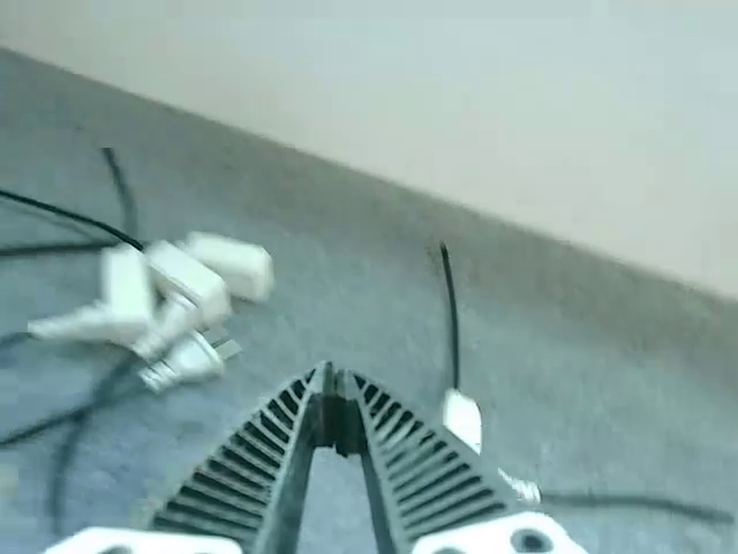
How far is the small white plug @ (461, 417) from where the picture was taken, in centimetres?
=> around 28.3 cm
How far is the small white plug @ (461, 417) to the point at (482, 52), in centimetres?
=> around 24.8 cm
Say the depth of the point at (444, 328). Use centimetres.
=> around 35.2 cm
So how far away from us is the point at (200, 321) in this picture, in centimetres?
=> around 30.7 cm
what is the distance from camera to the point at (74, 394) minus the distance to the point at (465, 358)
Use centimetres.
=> around -7.2 cm
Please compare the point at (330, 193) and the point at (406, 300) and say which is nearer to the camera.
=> the point at (406, 300)
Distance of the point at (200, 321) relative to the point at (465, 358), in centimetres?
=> around 16.7 cm
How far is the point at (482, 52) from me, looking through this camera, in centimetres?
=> around 36.4 cm
